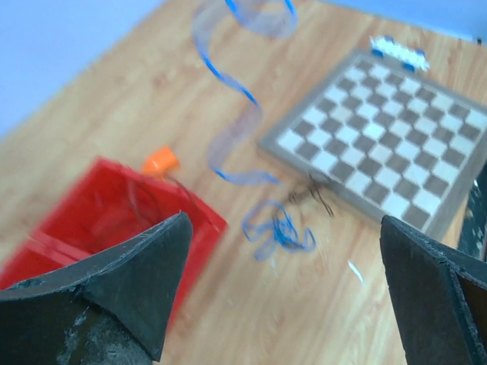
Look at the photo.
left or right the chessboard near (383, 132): Right.
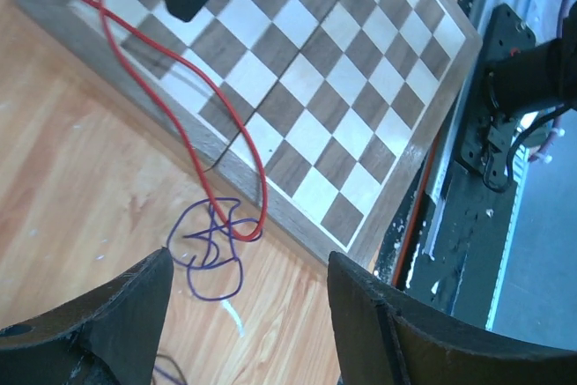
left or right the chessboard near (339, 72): Right.
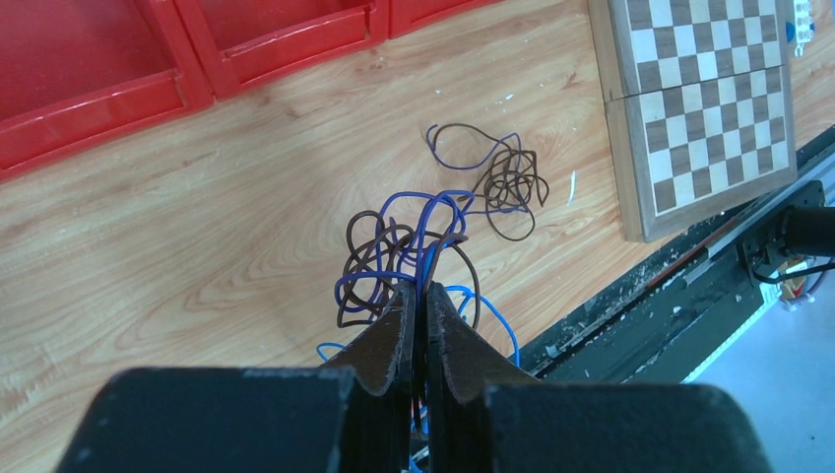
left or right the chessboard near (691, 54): Right.
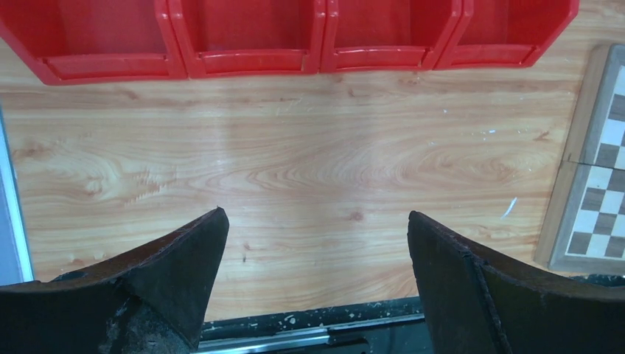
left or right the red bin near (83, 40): Left.
